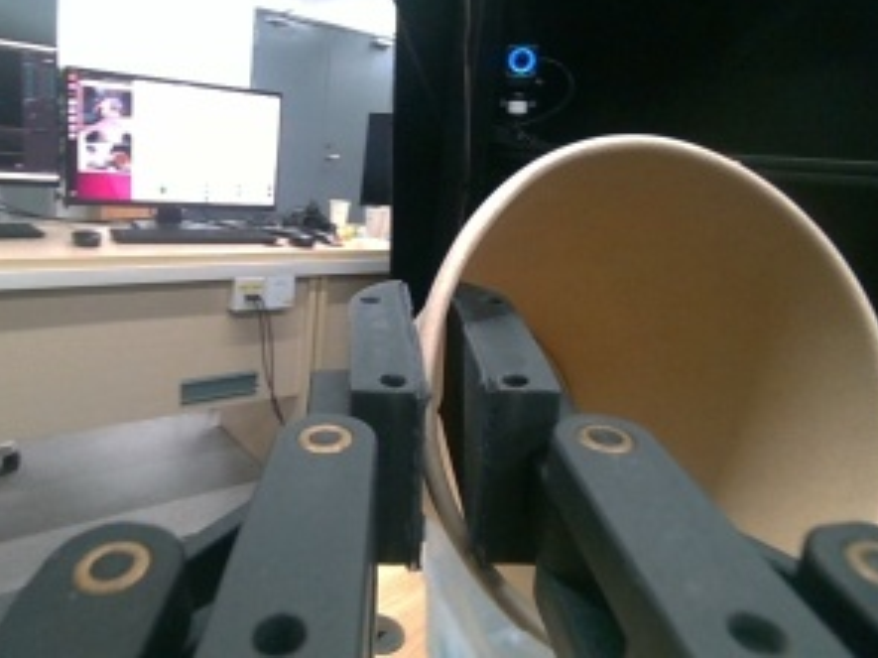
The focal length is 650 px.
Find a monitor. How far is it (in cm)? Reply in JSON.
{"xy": [171, 144], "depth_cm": 181.3}
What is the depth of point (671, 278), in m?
0.164
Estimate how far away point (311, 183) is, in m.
5.007
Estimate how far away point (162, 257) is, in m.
1.540
